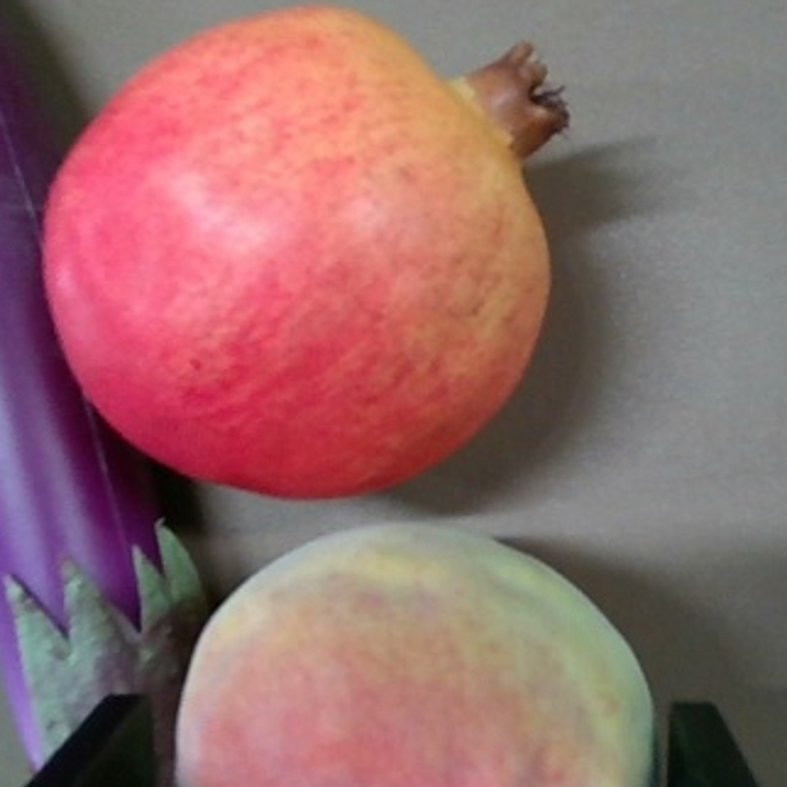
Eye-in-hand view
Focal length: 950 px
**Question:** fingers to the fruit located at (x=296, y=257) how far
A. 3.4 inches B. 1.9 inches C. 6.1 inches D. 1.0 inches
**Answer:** A.

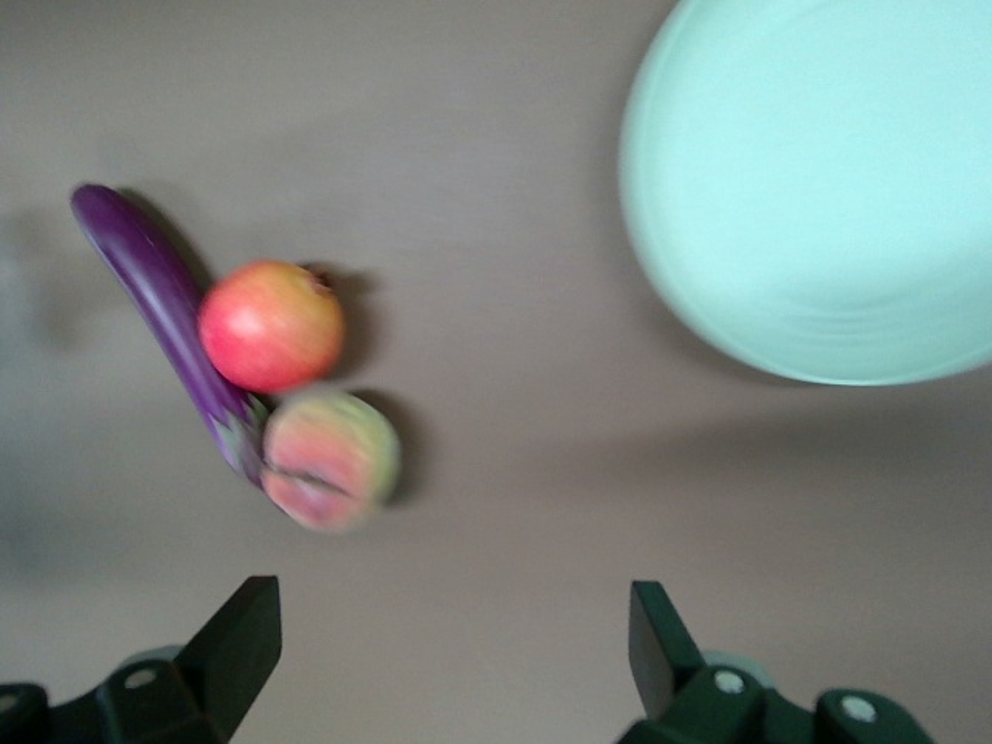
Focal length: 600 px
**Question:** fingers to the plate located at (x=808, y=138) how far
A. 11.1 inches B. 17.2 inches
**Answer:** A.

